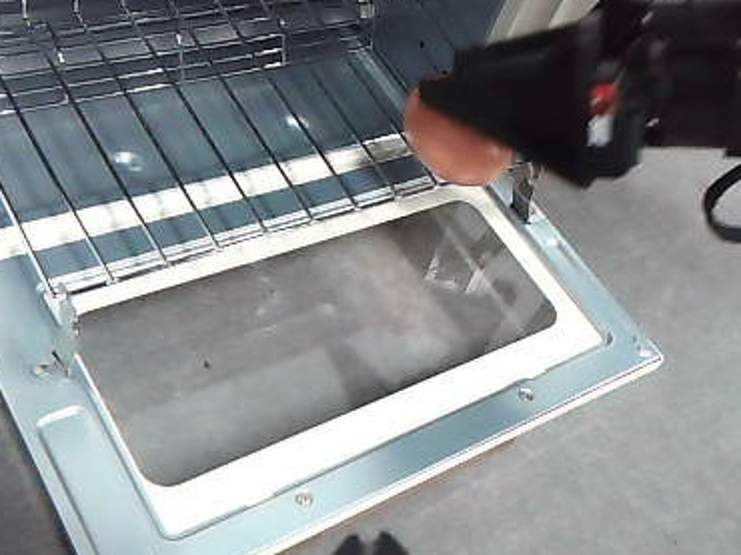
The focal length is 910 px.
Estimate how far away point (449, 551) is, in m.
0.411
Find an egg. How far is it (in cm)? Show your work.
Location: (453, 139)
Endpoints: (405, 120), (496, 177)
Size in the image = √((496 − 405)² + (177 − 120)²) = 107 px
True size ≈ 4.8 cm
Distance from the camera = focal length × true size ÷ size in the image = 910 × 4.8 ÷ 107 = 40.8 cm
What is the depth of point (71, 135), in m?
0.459
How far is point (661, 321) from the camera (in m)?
0.533
